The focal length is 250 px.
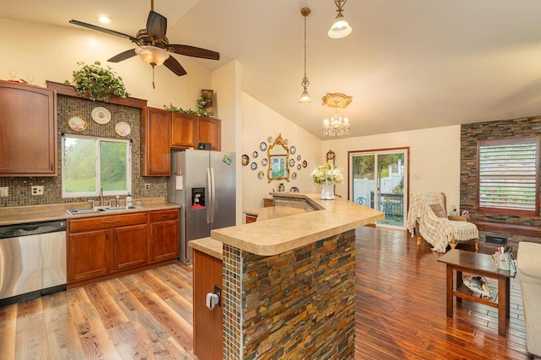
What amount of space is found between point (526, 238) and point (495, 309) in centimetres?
305

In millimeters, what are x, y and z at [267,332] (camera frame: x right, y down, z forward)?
(-14, 786, 1282)

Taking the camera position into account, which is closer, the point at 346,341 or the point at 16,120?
the point at 346,341

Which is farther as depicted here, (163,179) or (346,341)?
(163,179)

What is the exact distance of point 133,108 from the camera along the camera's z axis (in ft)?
13.3

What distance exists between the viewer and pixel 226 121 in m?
4.74

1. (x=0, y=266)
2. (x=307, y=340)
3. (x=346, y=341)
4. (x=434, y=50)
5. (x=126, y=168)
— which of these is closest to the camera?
(x=307, y=340)

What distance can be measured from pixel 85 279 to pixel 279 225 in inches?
123

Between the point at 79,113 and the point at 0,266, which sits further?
the point at 79,113

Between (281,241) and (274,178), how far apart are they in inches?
204

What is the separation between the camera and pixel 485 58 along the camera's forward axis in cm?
341

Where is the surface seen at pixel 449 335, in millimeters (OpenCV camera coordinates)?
(1578, 1376, 2198)

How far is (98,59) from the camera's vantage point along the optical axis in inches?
146

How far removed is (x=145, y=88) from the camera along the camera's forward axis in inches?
166

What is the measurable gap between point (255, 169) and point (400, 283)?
3697 mm

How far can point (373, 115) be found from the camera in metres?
5.55

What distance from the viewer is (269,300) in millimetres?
1288

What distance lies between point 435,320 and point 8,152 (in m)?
4.91

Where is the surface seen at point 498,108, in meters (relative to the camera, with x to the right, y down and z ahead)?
(4.19, -1.32, 4.58)

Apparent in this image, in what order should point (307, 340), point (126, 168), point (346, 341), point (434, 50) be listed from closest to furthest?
point (307, 340) → point (346, 341) → point (434, 50) → point (126, 168)

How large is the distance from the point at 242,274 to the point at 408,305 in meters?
2.40

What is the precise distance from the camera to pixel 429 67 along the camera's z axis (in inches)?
147

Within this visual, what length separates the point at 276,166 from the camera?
20.8ft
